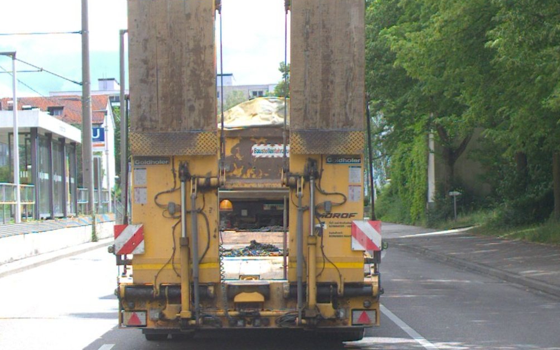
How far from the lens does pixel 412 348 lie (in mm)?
19475

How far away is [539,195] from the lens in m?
64.6

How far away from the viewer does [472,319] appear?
24.1 metres

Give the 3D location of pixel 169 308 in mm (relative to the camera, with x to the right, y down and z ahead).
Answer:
(-1044, 1255, 18030)

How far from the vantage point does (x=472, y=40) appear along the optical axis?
40.1 m

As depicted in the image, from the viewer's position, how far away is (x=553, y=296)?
29455 millimetres

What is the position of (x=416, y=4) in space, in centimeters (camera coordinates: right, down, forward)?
(358, -440, 4986)

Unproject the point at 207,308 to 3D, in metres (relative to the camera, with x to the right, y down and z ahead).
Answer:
(-0.68, 1.25, 17.89)

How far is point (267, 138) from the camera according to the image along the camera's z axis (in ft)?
95.1

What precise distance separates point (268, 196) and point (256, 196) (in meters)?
0.19

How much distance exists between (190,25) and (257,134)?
37.1 ft

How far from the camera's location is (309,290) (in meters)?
18.0

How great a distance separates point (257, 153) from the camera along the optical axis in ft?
95.1

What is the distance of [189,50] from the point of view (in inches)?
696

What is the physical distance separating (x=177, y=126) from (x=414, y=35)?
3217cm
